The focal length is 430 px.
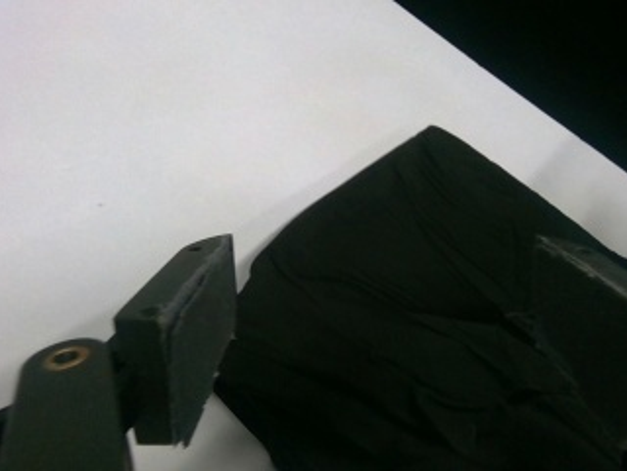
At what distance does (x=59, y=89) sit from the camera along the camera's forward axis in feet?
0.67

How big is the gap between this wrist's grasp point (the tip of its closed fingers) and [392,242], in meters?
0.10

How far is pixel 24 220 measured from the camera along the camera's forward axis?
0.522 ft

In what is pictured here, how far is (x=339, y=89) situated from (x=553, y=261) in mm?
231

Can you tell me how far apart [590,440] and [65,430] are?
0.20 m

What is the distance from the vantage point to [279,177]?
0.714 feet

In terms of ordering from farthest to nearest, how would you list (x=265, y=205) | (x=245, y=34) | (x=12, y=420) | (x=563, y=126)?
(x=563, y=126), (x=245, y=34), (x=265, y=205), (x=12, y=420)

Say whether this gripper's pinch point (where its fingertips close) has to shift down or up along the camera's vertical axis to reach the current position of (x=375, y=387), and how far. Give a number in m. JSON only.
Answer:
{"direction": "down", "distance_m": 0.049}

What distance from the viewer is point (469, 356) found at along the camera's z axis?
0.590 ft

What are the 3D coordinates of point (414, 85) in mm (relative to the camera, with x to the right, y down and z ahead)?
(80, -118, 331)

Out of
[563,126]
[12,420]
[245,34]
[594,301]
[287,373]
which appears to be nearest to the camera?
[12,420]

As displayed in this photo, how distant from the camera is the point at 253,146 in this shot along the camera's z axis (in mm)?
226

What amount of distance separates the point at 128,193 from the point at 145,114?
0.05m

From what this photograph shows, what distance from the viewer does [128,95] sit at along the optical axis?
0.713 feet

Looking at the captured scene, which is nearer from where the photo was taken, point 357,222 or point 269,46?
point 357,222

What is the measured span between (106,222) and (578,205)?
309 millimetres

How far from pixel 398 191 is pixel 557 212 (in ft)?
0.40

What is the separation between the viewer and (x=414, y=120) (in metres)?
0.30

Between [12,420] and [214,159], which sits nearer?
[12,420]

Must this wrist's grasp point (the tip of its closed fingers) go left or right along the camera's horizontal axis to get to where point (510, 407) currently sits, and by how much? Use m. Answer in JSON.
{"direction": "right", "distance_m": 0.064}

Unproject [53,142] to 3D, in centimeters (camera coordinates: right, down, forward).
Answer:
(-10.8, -3.9, 18.5)

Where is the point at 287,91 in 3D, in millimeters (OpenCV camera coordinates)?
(-16, -90, 268)

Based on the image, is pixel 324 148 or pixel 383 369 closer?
pixel 383 369

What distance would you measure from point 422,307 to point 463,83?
0.26 meters

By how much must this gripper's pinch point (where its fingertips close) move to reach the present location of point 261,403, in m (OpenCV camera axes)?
(-0.035, 0.048, 0.029)

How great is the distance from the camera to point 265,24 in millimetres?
311

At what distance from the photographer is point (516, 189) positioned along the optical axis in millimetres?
272
